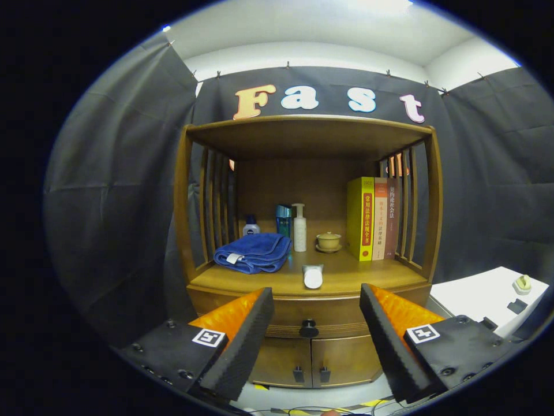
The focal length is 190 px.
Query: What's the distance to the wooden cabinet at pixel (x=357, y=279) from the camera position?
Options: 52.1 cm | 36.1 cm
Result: 36.1 cm
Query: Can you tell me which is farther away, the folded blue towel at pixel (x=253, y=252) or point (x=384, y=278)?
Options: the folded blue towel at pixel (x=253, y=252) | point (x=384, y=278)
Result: the folded blue towel at pixel (x=253, y=252)
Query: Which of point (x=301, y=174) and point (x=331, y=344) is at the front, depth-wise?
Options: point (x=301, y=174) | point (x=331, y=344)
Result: point (x=331, y=344)
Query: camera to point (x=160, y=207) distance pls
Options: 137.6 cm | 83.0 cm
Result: 83.0 cm
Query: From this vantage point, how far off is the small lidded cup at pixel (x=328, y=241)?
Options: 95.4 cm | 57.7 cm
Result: 57.7 cm
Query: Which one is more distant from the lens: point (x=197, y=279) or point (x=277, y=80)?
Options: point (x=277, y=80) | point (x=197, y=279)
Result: point (x=277, y=80)
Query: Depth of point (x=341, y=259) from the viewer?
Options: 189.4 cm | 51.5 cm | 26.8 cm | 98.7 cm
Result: 51.5 cm
